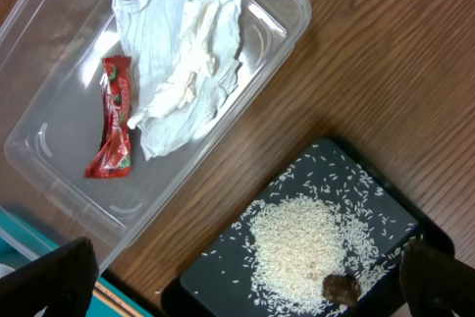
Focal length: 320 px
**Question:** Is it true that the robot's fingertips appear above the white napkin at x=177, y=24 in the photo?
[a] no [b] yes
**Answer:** a

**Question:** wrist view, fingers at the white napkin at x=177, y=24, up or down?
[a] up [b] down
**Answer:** a

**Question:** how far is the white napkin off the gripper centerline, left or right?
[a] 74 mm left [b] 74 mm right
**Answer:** a

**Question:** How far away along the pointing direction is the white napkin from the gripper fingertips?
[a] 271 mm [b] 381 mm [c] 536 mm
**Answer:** a

